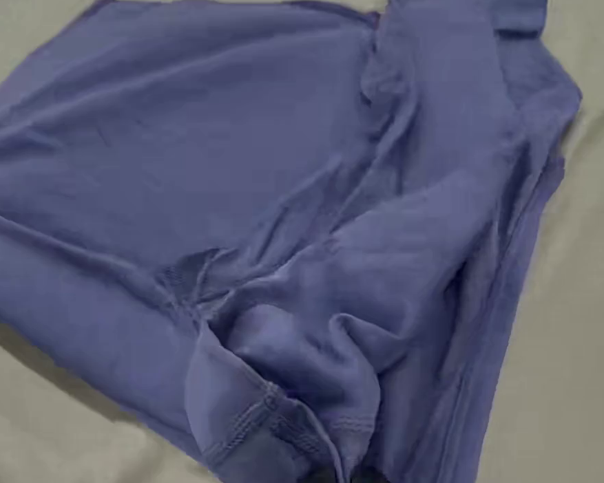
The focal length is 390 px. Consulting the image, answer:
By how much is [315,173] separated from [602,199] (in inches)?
7.66

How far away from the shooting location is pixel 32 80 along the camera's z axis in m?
0.259

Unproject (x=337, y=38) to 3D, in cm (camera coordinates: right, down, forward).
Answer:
(2.0, -13.2, 23.5)

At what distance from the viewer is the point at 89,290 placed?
0.173 meters

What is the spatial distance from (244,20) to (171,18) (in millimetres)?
64

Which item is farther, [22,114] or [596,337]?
[22,114]

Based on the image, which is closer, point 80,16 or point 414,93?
point 414,93

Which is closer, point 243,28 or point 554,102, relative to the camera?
point 554,102

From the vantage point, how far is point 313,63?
0.225 m

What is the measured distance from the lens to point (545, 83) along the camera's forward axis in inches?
8.20

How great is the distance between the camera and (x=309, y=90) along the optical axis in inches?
8.54

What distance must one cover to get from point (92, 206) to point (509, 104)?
233 millimetres

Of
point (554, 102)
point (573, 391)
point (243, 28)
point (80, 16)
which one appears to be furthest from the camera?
point (80, 16)

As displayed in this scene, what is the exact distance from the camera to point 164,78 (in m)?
0.221

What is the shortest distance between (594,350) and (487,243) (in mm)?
96

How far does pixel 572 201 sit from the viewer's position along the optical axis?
0.211m

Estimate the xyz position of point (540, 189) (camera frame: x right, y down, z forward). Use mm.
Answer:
(137, -35, 199)

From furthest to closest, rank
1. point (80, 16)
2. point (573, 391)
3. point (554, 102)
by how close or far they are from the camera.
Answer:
point (80, 16), point (554, 102), point (573, 391)

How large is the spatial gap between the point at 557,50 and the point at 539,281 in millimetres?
285

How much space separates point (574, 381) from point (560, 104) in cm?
16.9

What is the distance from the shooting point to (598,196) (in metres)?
0.213

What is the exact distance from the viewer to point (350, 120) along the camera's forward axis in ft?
0.675

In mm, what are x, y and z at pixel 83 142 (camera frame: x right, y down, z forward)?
(-131, -63, 211)
